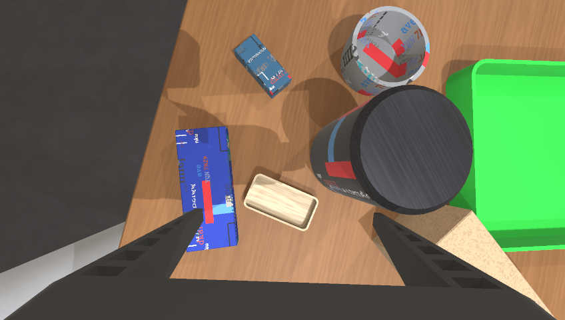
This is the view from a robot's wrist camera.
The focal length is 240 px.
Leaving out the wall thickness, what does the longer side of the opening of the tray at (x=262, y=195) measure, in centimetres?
6.1
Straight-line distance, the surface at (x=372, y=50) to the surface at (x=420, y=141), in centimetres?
15.1
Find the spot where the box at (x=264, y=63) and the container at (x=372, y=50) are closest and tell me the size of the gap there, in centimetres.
5.1
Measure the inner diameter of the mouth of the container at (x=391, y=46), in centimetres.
6.3
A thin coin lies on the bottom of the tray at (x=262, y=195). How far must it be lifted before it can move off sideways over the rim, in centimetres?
0.8
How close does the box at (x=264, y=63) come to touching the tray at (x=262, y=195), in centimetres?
7.3
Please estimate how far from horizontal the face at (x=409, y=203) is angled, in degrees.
0
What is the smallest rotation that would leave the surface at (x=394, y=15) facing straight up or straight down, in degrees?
90
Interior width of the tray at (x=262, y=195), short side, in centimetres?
3.0
